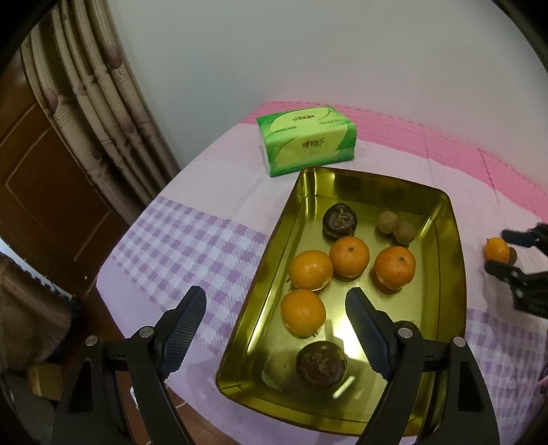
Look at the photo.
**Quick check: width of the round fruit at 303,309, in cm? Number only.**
3.5

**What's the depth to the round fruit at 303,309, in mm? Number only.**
154

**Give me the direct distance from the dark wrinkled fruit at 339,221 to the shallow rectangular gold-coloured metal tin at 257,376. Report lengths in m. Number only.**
0.169

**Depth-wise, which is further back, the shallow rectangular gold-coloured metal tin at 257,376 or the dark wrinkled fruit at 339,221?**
dark wrinkled fruit

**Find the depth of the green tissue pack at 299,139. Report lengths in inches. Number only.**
10.1

